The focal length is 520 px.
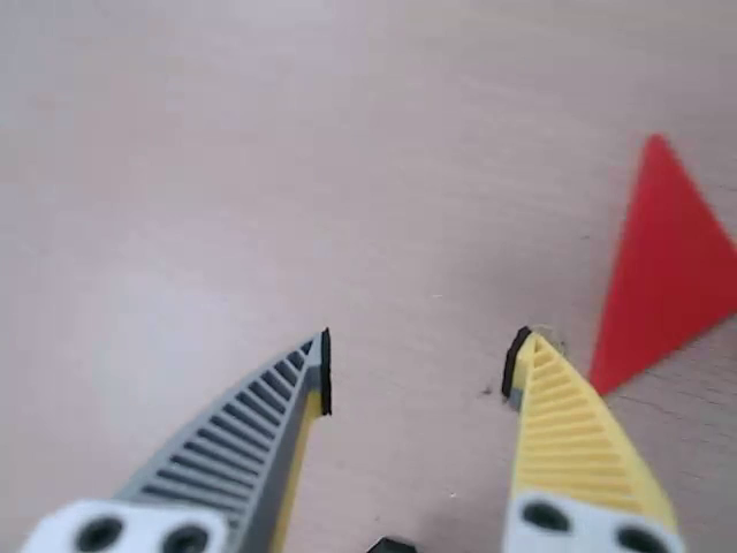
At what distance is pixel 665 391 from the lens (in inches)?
7.65

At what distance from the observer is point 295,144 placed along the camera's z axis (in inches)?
7.69

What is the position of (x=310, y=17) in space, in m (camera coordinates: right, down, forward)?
(-0.017, -0.091, 0.190)

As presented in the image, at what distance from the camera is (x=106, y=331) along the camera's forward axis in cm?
21.0

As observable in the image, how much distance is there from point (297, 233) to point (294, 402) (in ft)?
0.350

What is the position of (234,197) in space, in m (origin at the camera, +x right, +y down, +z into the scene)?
(-0.046, -0.027, 0.199)

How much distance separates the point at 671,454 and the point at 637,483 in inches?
5.71

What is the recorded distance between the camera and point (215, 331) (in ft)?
0.675

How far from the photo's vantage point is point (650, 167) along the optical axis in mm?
184

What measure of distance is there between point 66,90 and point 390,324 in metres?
0.153

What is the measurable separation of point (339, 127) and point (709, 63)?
12.9 centimetres

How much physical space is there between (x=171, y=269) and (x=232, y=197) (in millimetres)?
37

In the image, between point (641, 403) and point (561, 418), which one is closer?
point (561, 418)

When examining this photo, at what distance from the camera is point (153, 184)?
20.2 centimetres

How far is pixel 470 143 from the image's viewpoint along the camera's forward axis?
0.189 meters

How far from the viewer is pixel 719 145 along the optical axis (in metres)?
0.182

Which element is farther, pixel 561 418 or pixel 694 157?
pixel 694 157

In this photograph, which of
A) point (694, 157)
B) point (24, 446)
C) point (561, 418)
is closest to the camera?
point (561, 418)

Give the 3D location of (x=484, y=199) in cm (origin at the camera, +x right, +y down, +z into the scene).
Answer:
(4.7, -2.5, 19.1)

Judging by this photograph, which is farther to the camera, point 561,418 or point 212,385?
point 212,385

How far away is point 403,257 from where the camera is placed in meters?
0.196

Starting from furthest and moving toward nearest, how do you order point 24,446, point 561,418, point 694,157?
point 24,446 → point 694,157 → point 561,418

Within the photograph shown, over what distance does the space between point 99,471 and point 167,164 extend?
129 mm
